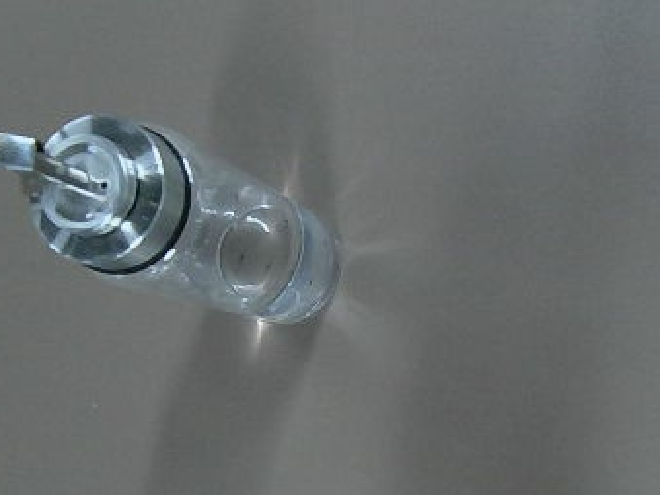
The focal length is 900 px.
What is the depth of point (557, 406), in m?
0.432
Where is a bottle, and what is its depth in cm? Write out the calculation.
Pixel: (139, 207)
Edges: (118, 284), (189, 142)
Apparent span = sqrt((189 - 118)^2 + (284 - 142)^2) = 159 px
Physical span: about 5.6 cm
Depth = focal length * physical span / apparent span = 900 * 5.6 / 159 = 31.7 cm
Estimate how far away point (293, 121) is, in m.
0.461
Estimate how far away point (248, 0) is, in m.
0.467
